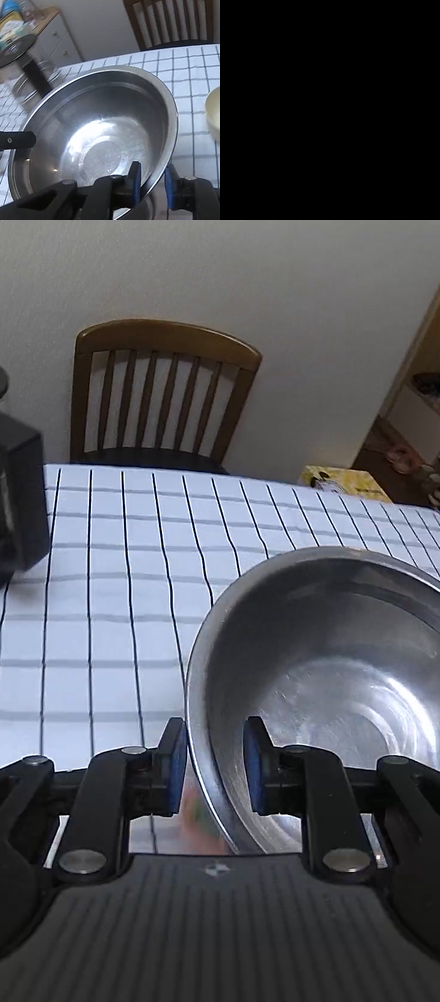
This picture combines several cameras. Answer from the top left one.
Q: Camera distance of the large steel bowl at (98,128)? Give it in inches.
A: 9.1
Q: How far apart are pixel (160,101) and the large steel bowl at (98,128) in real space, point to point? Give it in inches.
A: 3.1
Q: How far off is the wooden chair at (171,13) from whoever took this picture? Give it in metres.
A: 1.077
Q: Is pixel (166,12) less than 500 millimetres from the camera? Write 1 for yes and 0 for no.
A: 0
